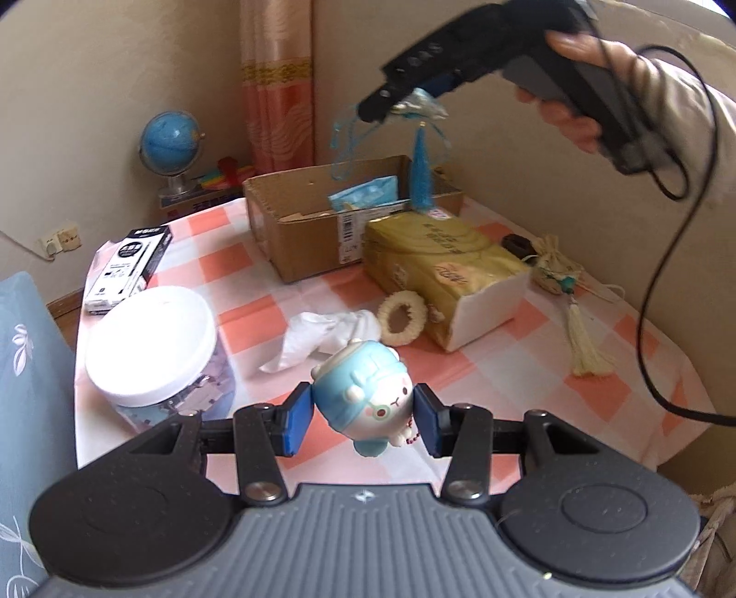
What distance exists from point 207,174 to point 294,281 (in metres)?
1.00

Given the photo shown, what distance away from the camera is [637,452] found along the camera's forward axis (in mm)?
196

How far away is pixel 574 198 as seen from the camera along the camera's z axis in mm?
371

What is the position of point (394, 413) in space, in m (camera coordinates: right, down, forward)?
(0.013, 0.044, 0.141)

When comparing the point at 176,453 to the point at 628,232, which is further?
the point at 628,232

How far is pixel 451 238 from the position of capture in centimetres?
29.9

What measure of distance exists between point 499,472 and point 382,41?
72.5 cm

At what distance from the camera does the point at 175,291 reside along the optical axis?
22.3 centimetres

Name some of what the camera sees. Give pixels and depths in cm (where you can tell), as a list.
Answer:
- light blue packet [364, 195]: 39.3 cm
- clear jar [152, 349]
- fuzzy cream ring-shaped hair tie [402, 318]
- open cardboard box [312, 230]: 30.9 cm
- plush toy [365, 395]: 14.0 cm
- tabletop [598, 377]: 25.4 cm

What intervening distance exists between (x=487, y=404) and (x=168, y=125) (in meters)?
1.09

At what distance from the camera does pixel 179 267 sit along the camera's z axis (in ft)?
1.19

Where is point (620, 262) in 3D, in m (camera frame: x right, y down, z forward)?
(0.325, -0.060, 0.342)

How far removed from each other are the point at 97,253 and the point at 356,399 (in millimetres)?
487

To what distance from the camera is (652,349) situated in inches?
10.83

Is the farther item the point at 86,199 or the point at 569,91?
the point at 86,199

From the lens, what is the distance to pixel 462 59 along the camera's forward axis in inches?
6.12

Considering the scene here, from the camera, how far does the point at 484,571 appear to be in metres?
0.04
